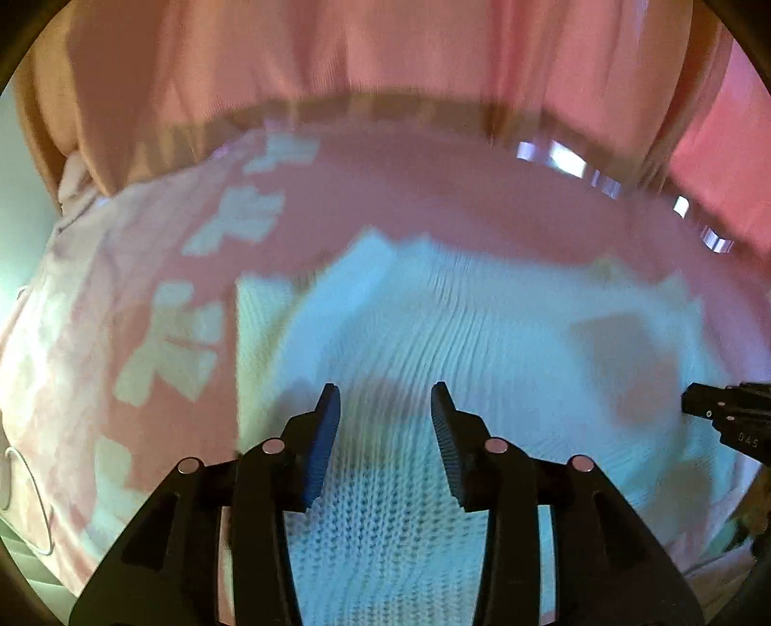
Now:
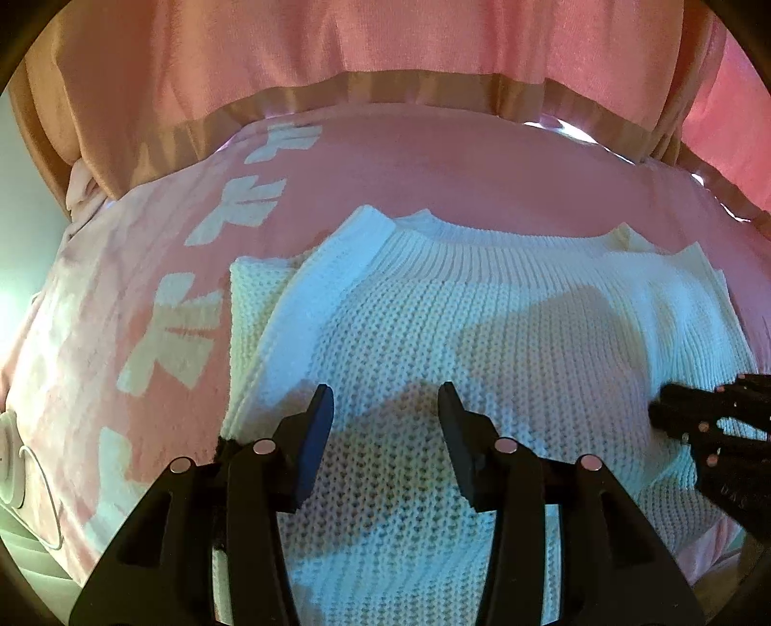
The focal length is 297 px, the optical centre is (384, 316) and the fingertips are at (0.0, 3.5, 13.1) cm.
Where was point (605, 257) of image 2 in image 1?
[588, 283]
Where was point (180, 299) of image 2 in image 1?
[179, 308]
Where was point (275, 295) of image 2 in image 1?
[282, 313]
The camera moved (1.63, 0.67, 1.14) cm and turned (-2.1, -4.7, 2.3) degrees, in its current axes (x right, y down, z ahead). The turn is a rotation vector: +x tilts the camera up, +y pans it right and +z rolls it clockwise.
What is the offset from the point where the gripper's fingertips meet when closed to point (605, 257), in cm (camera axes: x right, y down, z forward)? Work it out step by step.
Match in image 1: (588, 283)
Lens distortion: too large to triangulate
Estimated depth ~ 17.2 cm
Right of the camera ~ 16.4 cm
Down from the camera ~ -4.4 cm
From the fingertips = (right, down, depth) - fingertips = (16.4, -4.4, 17.2) - (0.0, 3.5, 13.1) = (16.4, -7.9, 4.1) cm
Is that point where the fingertips would close? no
